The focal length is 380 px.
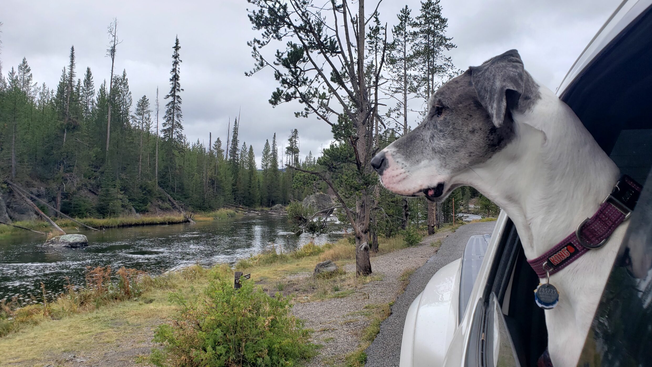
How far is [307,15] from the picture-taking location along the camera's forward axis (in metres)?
9.34

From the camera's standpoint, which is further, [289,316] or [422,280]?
[422,280]

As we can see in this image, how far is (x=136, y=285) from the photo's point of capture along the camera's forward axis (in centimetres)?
1202

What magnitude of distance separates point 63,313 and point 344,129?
868cm

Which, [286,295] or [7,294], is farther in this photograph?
[7,294]

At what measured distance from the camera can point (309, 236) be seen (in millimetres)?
27462

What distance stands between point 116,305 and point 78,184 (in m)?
42.1

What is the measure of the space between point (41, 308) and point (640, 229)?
42.6ft

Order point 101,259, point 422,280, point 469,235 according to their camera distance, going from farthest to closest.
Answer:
1. point 101,259
2. point 469,235
3. point 422,280

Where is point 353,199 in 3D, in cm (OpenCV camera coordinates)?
(84, 48, 1164)

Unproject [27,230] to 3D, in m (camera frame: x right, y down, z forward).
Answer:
(-25.93, 4.12, 33.04)

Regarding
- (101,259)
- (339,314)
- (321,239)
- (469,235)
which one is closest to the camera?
(339,314)

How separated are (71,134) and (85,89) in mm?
18730

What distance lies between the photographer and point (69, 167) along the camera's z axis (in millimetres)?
46450

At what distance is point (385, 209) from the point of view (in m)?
18.0

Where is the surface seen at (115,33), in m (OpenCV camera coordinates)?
(-28.16, -20.10, 51.11)

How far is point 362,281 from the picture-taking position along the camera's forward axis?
9.79 m

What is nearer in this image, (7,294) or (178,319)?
(178,319)

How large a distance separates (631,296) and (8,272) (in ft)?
69.4

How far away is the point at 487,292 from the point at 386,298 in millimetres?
6666

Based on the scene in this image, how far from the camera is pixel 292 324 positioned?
5.56 m

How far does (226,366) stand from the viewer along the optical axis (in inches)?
185

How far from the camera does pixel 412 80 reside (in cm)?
2247
